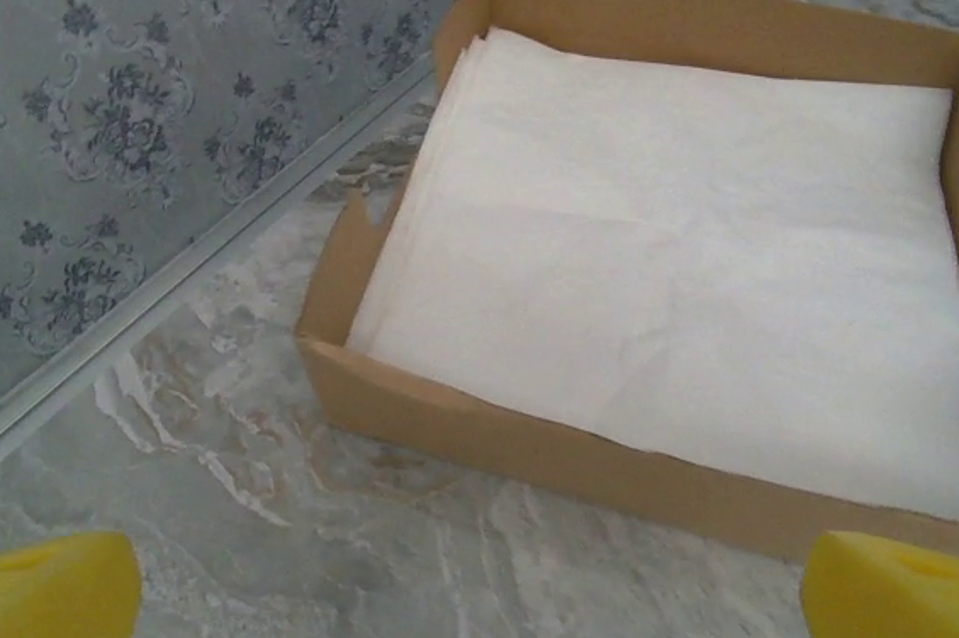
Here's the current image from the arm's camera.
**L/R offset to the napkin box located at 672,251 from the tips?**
Right: 3.0 inches.

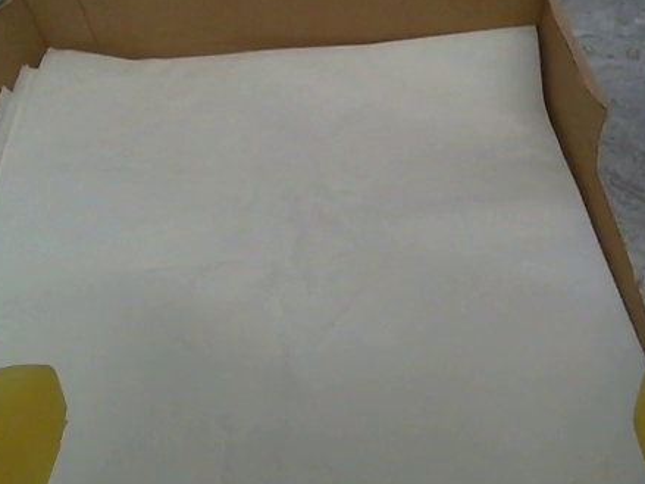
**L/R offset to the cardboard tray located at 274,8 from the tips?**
Left: 1.2 inches.

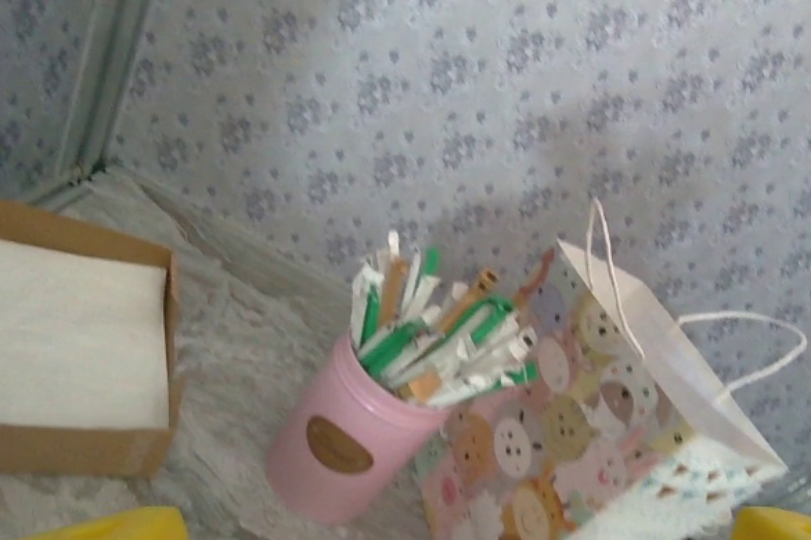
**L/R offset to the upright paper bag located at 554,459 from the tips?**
Right: 2.9 inches.

